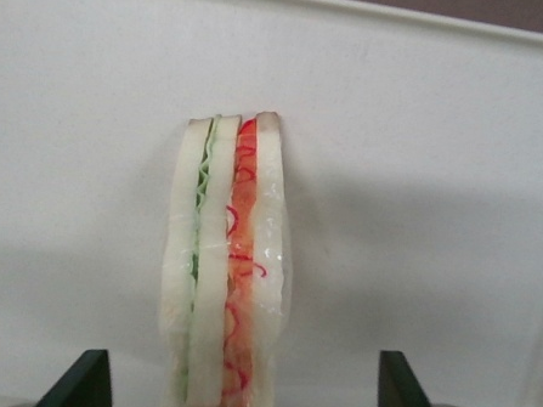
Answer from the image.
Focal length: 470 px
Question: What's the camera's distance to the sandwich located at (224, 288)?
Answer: 180 mm

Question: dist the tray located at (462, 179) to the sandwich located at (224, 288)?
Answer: 143 mm

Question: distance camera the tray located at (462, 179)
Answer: 246 mm

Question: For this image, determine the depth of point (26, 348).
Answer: 274 mm

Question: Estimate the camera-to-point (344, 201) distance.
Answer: 250 mm

